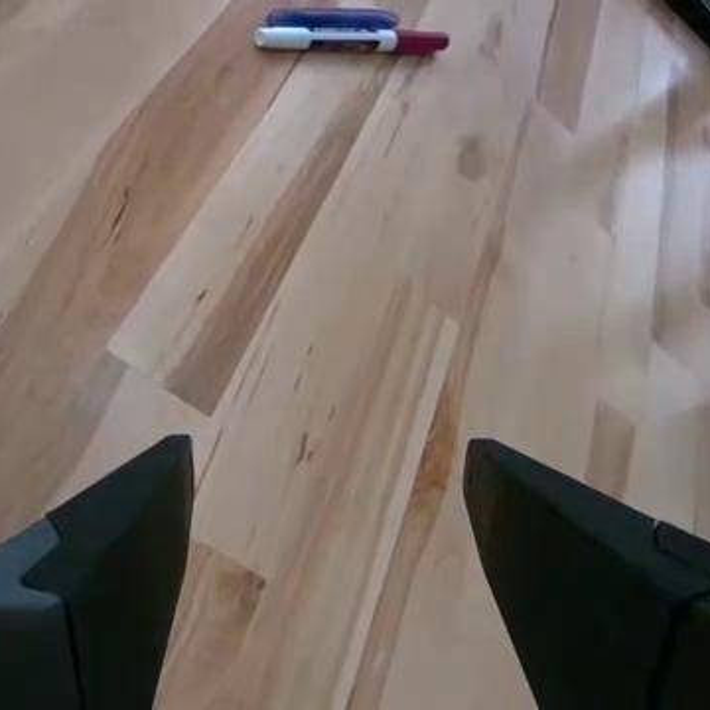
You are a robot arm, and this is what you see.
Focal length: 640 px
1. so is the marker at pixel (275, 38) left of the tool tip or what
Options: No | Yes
Yes
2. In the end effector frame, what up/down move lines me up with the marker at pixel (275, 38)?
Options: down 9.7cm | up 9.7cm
up 9.7cm
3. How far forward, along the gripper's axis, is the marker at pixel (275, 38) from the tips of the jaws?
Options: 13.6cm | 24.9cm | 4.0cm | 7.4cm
24.9cm
